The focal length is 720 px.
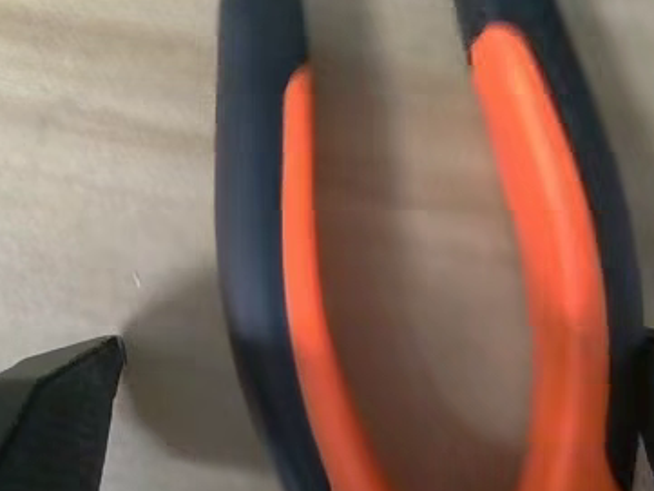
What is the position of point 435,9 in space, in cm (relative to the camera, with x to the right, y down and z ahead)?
(1.7, -3.7, 11.6)

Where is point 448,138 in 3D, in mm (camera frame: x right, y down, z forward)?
(19, -16, 111)

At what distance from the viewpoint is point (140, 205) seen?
0.355ft

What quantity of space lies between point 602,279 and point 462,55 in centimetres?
4.3

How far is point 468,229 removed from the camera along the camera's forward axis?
10.8cm

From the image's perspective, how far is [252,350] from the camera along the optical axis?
0.09 meters

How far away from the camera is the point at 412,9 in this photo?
116 mm

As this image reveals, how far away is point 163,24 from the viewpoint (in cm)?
11.3

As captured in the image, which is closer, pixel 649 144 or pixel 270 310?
pixel 270 310

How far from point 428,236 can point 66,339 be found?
0.185ft

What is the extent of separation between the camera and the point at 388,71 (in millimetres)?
113

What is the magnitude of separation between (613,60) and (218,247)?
0.07m

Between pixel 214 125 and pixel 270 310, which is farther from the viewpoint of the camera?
pixel 214 125

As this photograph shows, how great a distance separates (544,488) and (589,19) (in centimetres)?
7.3

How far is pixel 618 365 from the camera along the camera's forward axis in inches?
3.60

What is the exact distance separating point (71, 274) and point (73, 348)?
0.02m

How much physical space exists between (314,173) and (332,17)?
26 mm

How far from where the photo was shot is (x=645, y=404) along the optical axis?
0.295 feet

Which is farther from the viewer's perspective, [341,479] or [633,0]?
[633,0]

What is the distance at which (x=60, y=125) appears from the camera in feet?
0.36

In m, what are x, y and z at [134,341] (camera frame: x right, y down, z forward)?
(-0.029, 0.014, 0.105)
